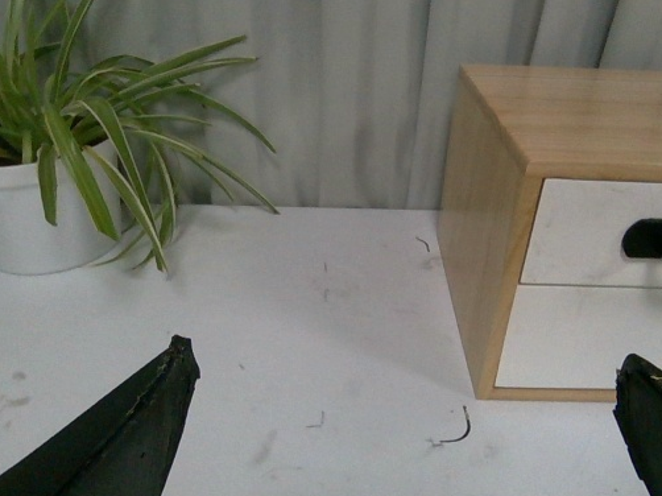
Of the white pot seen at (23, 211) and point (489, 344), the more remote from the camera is the white pot seen at (23, 211).
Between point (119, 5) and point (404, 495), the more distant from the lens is point (119, 5).
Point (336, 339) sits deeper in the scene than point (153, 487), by 40.0 cm.
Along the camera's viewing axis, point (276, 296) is 54.3 cm out.
